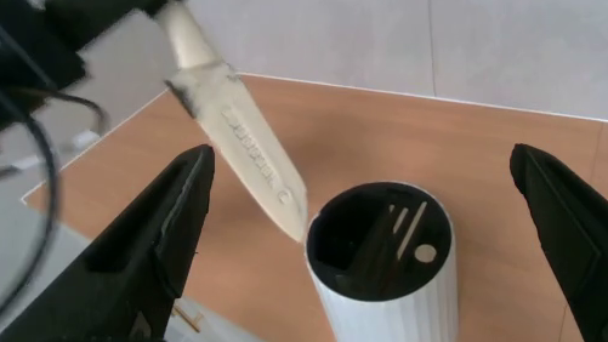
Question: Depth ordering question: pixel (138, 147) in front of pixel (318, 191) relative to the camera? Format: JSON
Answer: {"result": false}

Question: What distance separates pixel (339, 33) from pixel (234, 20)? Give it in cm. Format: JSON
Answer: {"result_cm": 31.0}

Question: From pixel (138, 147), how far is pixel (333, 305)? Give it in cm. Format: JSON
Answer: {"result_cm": 84.0}

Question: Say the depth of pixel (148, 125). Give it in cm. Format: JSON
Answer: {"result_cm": 115.7}

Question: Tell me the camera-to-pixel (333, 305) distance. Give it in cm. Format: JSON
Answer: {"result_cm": 37.5}

